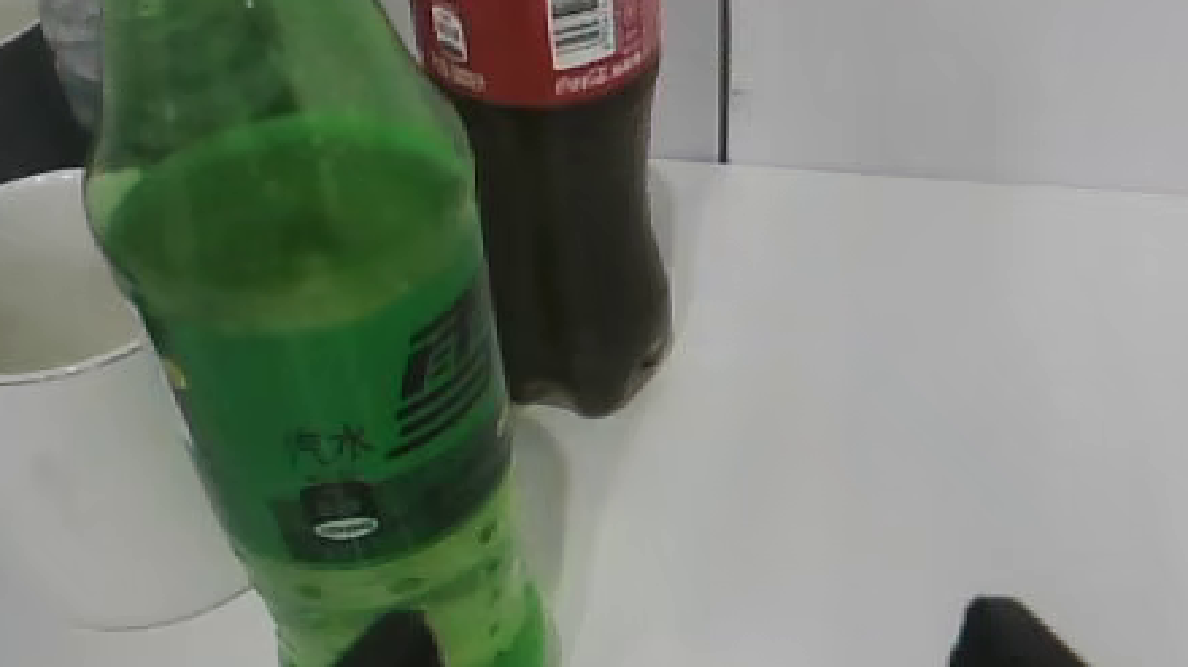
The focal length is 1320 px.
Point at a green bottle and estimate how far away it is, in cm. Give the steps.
Location: (282, 184)
Opposite edges: (150, 326), (485, 267)
Apparent size = sqrt((485 - 150)^2 + (326 - 267)^2) = 340 px
Real size ≈ 5.1 cm
Depth = focal length * real size / apparent size = 1320 * 5.1 / 340 = 19.8 cm
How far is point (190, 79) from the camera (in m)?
0.18
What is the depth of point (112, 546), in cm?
31.1
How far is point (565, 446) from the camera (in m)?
0.37
